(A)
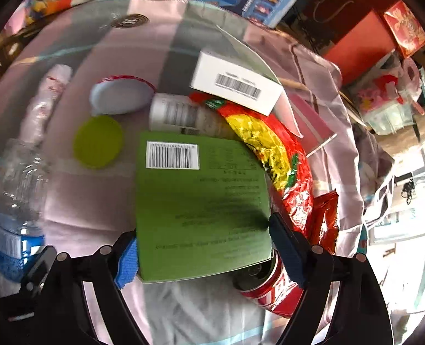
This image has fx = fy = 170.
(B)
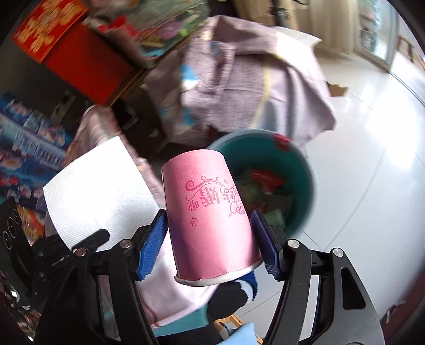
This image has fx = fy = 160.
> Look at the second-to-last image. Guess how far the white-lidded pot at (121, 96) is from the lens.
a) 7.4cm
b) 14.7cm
b
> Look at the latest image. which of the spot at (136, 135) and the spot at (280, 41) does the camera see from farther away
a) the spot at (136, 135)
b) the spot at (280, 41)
a
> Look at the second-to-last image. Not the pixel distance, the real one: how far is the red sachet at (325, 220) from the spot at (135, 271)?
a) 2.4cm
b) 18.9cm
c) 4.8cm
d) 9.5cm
b
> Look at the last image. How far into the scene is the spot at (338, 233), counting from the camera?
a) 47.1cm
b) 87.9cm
a
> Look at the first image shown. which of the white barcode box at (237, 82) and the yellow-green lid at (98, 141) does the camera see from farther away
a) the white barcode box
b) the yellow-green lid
b
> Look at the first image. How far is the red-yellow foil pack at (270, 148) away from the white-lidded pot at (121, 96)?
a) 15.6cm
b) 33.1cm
a
